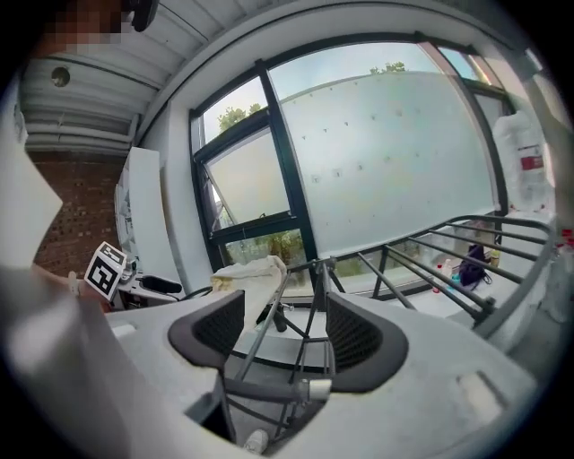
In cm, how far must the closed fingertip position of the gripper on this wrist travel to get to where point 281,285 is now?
36.6

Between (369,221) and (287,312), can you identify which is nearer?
(369,221)

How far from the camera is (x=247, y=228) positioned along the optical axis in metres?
1.00

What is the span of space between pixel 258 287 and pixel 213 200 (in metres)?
1.15

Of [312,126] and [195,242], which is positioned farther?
[195,242]

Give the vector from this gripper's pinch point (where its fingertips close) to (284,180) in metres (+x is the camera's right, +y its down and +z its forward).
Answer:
(0.016, -0.354, 0.742)

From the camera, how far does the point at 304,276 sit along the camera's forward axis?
1033 mm

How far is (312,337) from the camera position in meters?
0.65

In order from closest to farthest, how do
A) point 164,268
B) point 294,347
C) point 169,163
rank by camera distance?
point 294,347 → point 164,268 → point 169,163

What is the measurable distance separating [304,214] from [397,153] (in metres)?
0.73

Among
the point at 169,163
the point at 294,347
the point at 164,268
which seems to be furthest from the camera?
the point at 169,163

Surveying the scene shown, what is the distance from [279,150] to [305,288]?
105.3cm

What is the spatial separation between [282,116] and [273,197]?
60.6cm

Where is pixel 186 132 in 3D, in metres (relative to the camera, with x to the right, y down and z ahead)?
(-1.009, -0.999, 1.071)

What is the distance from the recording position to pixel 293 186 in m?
0.81

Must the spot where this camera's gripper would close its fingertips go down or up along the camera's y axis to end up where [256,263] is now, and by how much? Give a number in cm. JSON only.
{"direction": "down", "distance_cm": 8.7}

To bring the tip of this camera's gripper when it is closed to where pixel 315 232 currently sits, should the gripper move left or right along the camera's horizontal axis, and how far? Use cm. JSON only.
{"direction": "right", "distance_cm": 21.6}

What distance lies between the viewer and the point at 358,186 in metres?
0.77

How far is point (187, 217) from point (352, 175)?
4.352 feet

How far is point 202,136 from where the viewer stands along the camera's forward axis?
47.34 inches

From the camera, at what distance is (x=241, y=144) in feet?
3.46

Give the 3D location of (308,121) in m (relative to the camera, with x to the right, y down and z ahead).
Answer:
(0.175, -0.749, 0.810)

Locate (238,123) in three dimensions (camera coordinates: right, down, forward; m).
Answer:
(-0.369, -0.852, 0.922)

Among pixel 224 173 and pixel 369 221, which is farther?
pixel 224 173

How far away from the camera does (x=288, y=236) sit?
3.315ft

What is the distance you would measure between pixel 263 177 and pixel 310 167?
407 millimetres

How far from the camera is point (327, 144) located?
79.6cm
